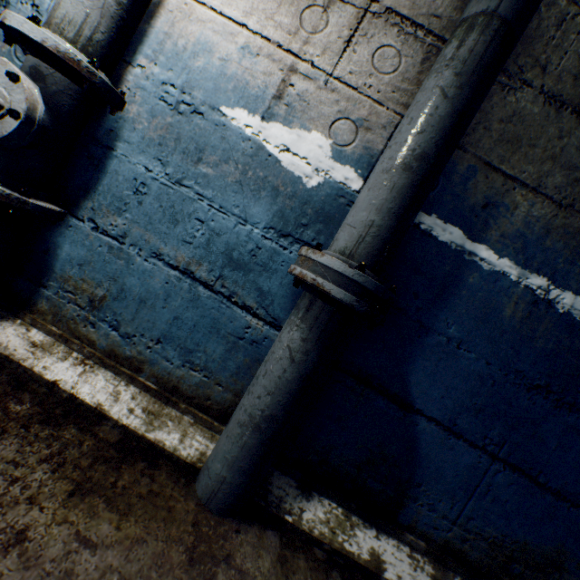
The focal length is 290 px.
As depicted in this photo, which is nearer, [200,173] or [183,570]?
[183,570]

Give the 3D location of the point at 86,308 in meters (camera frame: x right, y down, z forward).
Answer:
(-0.84, 0.08, 1.19)

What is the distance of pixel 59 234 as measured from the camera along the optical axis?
1.19 meters

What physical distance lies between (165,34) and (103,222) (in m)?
0.79

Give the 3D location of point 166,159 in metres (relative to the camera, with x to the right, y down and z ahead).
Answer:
(-0.50, -0.52, 1.17)

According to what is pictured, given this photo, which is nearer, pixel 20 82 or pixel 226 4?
pixel 20 82

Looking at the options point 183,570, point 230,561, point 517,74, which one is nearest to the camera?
point 183,570

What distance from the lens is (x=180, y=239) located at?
3.85ft

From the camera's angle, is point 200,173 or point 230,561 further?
point 200,173

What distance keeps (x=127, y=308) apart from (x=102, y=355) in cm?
22

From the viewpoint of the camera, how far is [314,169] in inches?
45.4

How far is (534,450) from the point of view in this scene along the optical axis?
45.3 inches

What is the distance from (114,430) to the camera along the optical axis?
1.09 metres

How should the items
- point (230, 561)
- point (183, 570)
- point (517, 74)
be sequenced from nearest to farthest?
point (183, 570), point (230, 561), point (517, 74)

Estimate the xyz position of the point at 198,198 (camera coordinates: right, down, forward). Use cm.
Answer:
(-37, -37, 117)

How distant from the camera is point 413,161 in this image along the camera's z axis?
3.12 ft

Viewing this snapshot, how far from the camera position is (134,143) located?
3.84 feet

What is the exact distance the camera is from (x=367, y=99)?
3.75ft

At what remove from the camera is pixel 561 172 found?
1.13m

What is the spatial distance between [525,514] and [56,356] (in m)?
1.96

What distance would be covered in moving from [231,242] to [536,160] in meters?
1.24

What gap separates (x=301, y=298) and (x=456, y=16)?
125 centimetres

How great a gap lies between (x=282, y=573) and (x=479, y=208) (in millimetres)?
1457
